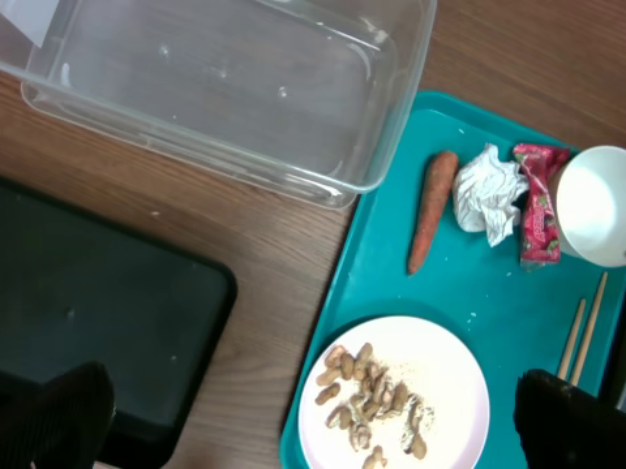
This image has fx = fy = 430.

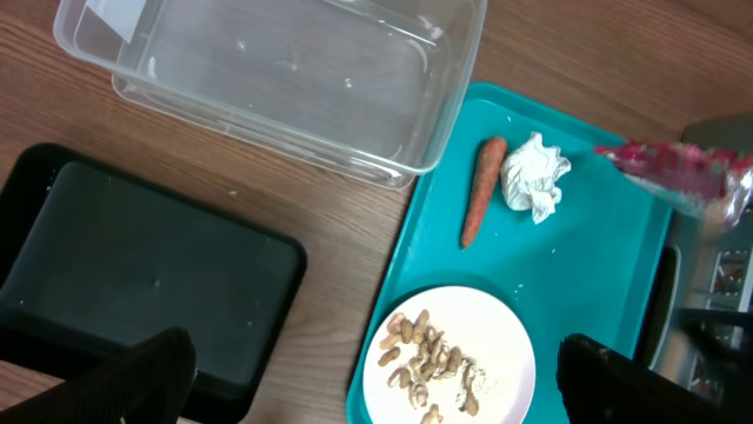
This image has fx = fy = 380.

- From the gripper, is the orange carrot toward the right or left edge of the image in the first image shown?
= right
